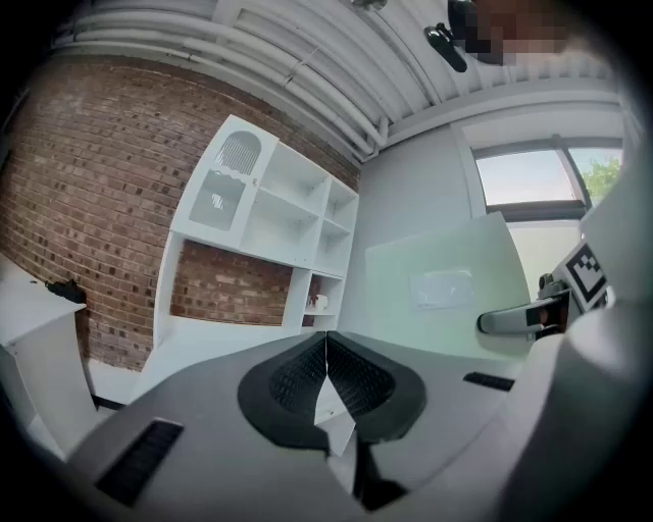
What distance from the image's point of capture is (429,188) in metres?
1.072

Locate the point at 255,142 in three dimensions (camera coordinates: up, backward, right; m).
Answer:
(0.605, -0.640, -0.367)

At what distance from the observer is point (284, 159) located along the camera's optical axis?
859 millimetres

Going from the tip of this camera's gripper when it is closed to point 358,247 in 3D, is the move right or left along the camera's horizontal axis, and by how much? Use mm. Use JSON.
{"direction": "right", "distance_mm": 305}

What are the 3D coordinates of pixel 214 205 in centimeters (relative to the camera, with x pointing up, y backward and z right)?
(23.3, -56.1, -48.4)

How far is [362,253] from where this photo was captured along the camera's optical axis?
1437 millimetres

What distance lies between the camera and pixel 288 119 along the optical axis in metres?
1.081

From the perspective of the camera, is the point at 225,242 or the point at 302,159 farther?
the point at 302,159

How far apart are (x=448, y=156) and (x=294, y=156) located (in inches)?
49.91

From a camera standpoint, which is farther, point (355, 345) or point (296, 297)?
point (296, 297)

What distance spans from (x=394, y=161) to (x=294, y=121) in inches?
41.93

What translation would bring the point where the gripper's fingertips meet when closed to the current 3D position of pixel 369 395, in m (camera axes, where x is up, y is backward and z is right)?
(-0.012, 0.051, 0.013)

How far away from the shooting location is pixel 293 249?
1.077 m

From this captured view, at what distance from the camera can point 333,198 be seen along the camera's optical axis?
1.212m

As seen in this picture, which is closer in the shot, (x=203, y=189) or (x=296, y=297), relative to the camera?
(x=203, y=189)

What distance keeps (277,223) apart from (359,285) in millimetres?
883

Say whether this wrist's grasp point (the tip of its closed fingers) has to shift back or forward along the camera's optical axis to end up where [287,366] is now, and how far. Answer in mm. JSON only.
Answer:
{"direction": "back", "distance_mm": 48}

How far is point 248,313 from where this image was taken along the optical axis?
36.94 inches

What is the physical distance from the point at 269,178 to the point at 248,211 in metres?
0.436

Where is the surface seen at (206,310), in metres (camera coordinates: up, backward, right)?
(-0.311, -0.770, -0.727)

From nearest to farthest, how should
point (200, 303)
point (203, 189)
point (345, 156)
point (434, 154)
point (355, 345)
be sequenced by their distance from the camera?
point (355, 345) → point (203, 189) → point (200, 303) → point (434, 154) → point (345, 156)

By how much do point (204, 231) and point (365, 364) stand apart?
2.346 feet

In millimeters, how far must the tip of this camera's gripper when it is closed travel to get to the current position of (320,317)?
1093

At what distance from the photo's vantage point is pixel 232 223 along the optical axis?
1.964ft

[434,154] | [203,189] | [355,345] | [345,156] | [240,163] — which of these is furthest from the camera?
[345,156]

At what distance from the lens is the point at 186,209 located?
1.565 ft

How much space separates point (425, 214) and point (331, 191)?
2.511ft
